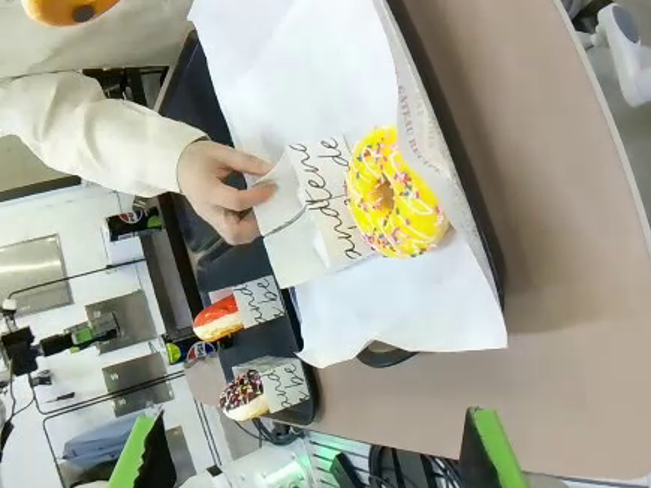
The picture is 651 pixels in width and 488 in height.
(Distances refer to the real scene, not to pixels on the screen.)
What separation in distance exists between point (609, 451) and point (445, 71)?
276 millimetres

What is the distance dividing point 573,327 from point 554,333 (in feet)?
0.05

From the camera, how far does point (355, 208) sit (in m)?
0.39

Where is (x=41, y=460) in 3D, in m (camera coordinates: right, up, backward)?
(-1.712, -1.296, -2.808)

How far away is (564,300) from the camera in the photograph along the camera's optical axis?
0.32 meters

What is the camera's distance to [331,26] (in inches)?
16.20

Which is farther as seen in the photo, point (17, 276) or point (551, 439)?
point (17, 276)

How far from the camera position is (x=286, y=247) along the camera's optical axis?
0.52 meters

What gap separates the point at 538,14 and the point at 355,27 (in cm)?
14.4

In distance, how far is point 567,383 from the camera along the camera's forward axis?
0.32 meters

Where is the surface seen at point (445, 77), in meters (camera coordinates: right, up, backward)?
(0.083, 0.116, -0.361)

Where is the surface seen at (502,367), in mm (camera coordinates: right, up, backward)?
(129, -87, -374)

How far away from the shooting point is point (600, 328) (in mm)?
294

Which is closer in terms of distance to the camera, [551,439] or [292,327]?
[551,439]

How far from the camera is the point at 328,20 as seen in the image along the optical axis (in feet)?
1.34

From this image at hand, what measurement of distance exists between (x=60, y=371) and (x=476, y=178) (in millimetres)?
3212

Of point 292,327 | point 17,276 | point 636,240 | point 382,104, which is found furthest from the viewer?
point 17,276

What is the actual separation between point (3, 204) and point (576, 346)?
11.855ft

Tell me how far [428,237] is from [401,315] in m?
0.10

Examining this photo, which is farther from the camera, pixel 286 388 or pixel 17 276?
pixel 17 276

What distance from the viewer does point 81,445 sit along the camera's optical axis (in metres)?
2.91

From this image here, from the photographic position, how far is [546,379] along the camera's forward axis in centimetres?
33.9

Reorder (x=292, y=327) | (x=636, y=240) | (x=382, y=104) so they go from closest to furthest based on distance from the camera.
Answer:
(x=636, y=240) < (x=382, y=104) < (x=292, y=327)
